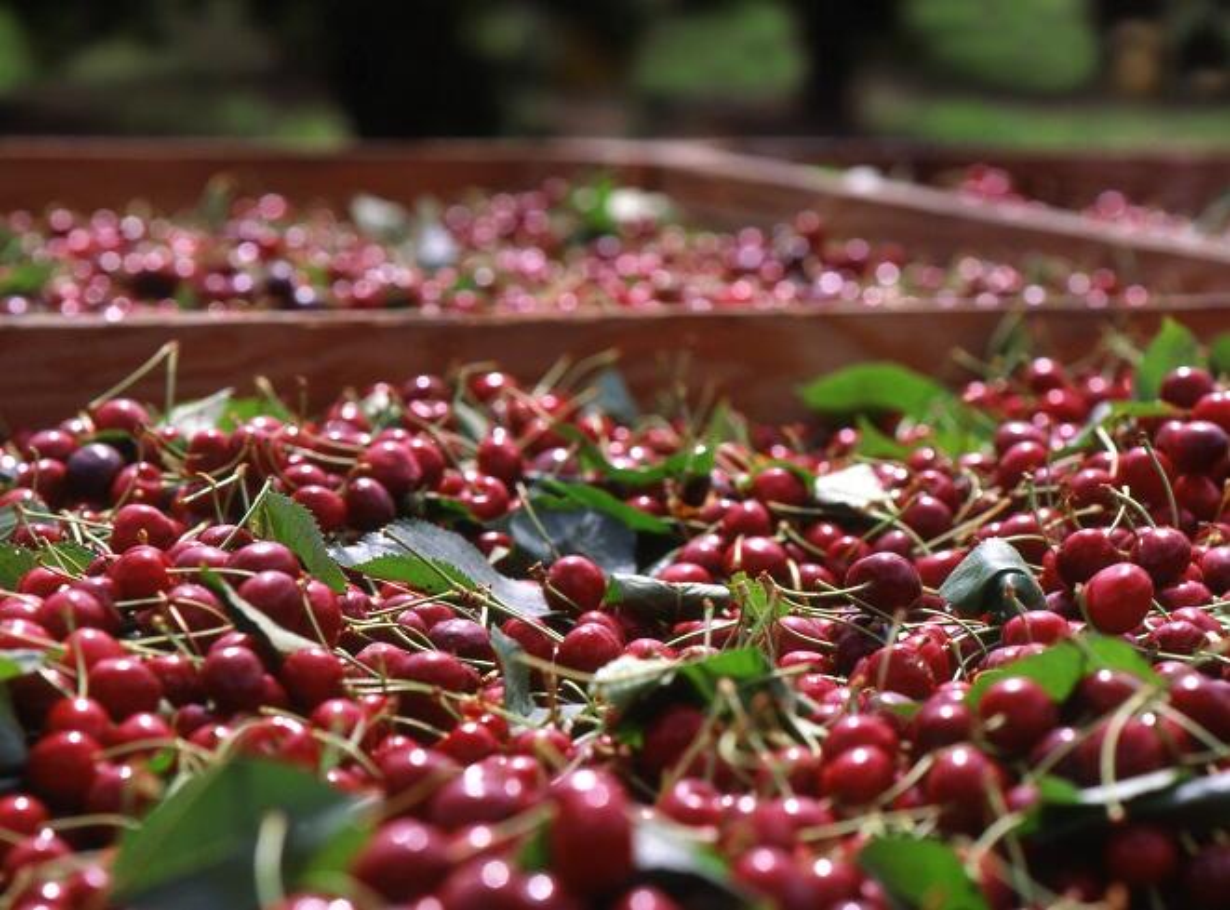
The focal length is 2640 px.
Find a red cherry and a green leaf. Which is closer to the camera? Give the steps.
Red cherry: pixel (590, 832), depth ~ 49.8 cm
Green leaf: pixel (438, 564), depth ~ 69.0 cm
Depths: 49.8 < 69.0
Closer: red cherry
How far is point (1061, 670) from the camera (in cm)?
57.5
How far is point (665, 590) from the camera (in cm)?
69.6
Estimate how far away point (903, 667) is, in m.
0.627
